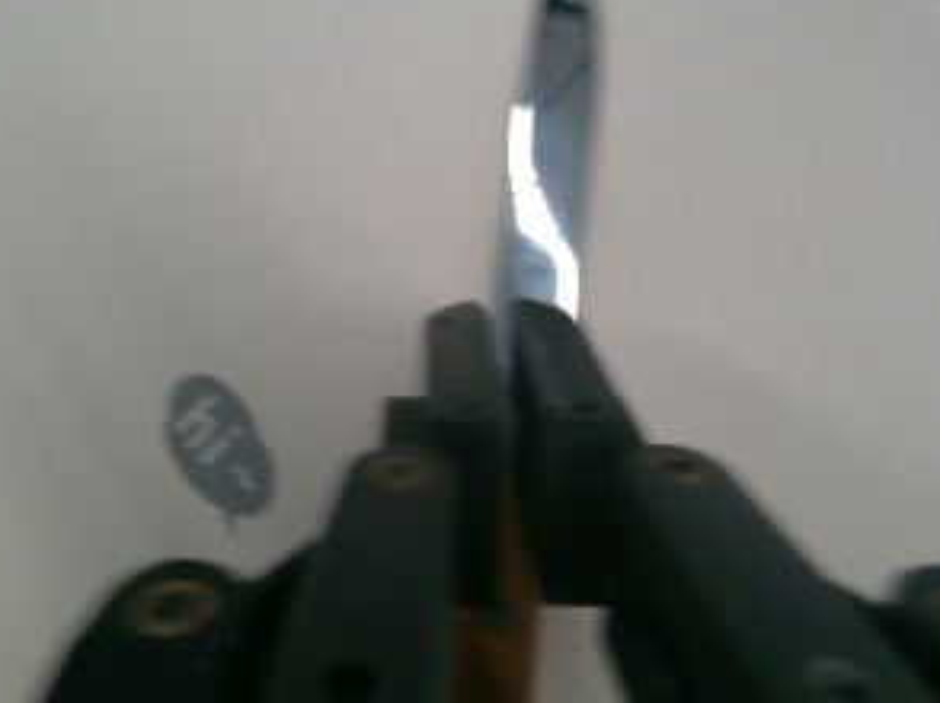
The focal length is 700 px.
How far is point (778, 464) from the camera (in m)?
0.129
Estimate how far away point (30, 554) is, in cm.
14.6
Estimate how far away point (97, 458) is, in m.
0.148
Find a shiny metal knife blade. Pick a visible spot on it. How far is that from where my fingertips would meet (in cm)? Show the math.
Where the fingertips would meet: pixel (485, 359), depth ~ 11.2 cm
Shiny metal knife blade: pixel (551, 110), depth ~ 14.9 cm
Ahead = object depth - fingertip depth = 14.9 - 11.2 = 3.7 cm
Right of the fingertips ~ 1.7 cm
Down from the fingertips ~ -5.1 cm
Total distance = sqrt(ahead**2 + right**2 + down**2) = sqrt(3.7**2 + 1.7**2 + (-5.1)**2) = 6.5 cm
